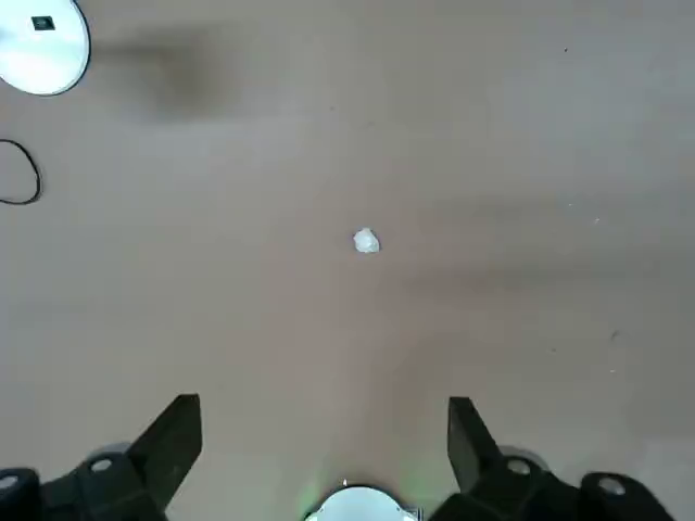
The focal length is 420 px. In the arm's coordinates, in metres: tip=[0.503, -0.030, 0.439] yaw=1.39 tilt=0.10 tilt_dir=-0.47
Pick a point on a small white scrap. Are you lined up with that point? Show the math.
Small white scrap: pixel (365, 239)
Going straight down, the gripper lands at: (357, 232)
Error right in the picture: about 0.010 m
Error up in the picture: about -0.009 m
Picture right, in the arm's axes = (cos(yaw), sin(yaw)) = (cos(1.39), sin(1.39)) = (0.180, 0.984)
Picture up, in the arm's axes = (-sin(yaw), cos(yaw)) = (-0.984, 0.180)
Move = error right * picture right + error up * picture up = 0.010 * (0.180, 0.984) + (-0.009) * (-0.984, 0.180) = (0.011, 0.008) m
Goal = tip + move = (0.503, -0.030) + (0.011, 0.008) = (0.514, -0.022) m
Length of the move = sqrt(0.011^2 + 0.008^2) = 0.014 m
Lined up (within 0.02 m)? 0.014 < 0.02, so yes
